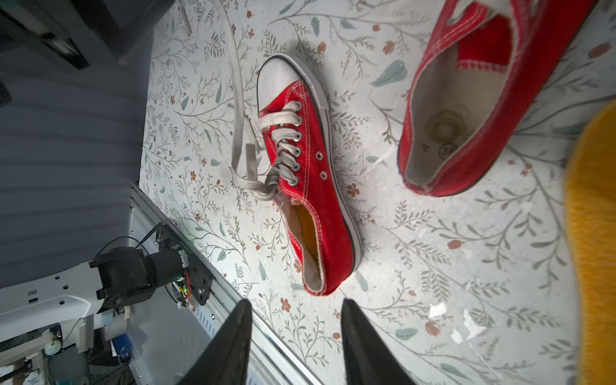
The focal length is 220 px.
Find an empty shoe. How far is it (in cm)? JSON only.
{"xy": [466, 100], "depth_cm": 17.3}
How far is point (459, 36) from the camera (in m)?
0.128
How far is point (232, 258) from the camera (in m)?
0.372
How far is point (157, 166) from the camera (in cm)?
51.8
